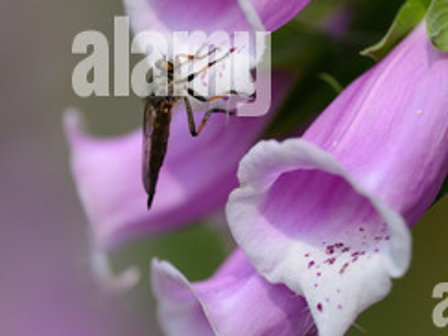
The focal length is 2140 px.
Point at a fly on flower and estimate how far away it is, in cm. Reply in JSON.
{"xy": [168, 102], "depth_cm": 26.1}
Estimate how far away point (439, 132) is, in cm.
22.8
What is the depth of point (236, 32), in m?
0.232
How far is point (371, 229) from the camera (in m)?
0.226
